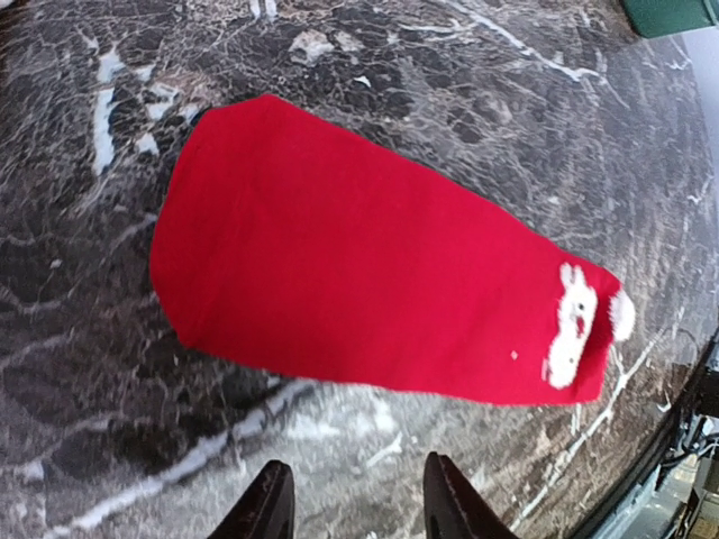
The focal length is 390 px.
quick check: the surface at (266, 519) or the surface at (45, 458) closer to cam? Answer: The surface at (266, 519)
Does the camera see the surface at (308, 511) from a shorter distance than the surface at (73, 467)? Answer: No
Compute the depth of the surface at (525, 349) in camera coordinates. Measure in inches. Answer: 6.1 inches
The surface at (308, 435) and the surface at (278, 523): which one is nearer to the camera? Answer: The surface at (278, 523)
Can you measure the surface at (308, 435) to the surface at (73, 467)? Measure in inches. Answer: 3.2 inches
In the actual world, the surface at (45, 458) is how far from the surface at (525, 349)? Measure in inches. Answer: 7.4 inches
